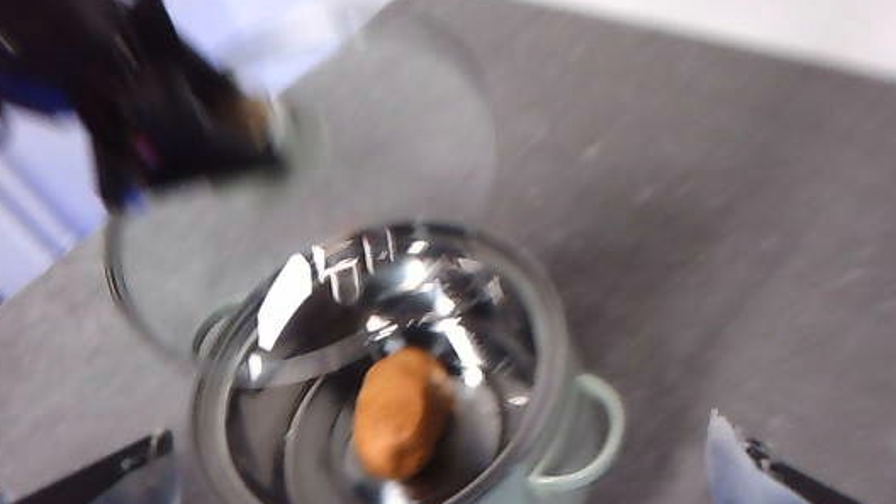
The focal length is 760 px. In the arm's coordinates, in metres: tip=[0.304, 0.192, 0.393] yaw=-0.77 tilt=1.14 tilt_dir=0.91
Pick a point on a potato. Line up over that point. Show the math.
Potato: pixel (403, 413)
Spot straight below the gripper: below the picture
Gap right in the picture ≈ -0.085 m
Gap up in the picture ≈ 0.203 m
Picture right, in the arm's axes = (cos(yaw), sin(yaw)) = (cos(-0.77), sin(-0.77)) = (0.718, -0.696)
Picture up, in the arm's axes = (-sin(yaw), cos(yaw)) = (0.696, 0.718)
Move = gap right × picture right + gap up × picture up = -0.085 × (0.718, -0.696) + 0.203 × (0.696, 0.718) = (0.080, 0.205) m
Target = tip + move = (0.304, 0.192) + (0.080, 0.205) = (0.384, 0.397) m
Length of the move = √(0.080² + 0.205²) = 0.220 m
Lined up to begin with (within 0.02 m)? 0.220 ≥ 0.02, so no
